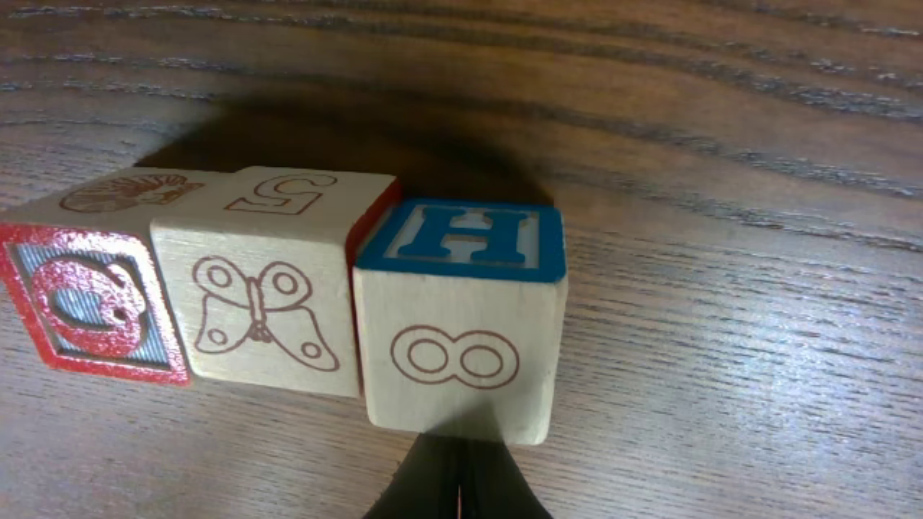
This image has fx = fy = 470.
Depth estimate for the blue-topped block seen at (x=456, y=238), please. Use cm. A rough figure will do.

7 centimetres

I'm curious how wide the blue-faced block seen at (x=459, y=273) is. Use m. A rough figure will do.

0.03 metres

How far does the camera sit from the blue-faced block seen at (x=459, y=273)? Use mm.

64 millimetres

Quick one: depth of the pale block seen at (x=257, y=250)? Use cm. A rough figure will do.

7 centimetres

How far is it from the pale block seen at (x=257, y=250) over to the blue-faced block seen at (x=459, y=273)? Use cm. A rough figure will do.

3 centimetres

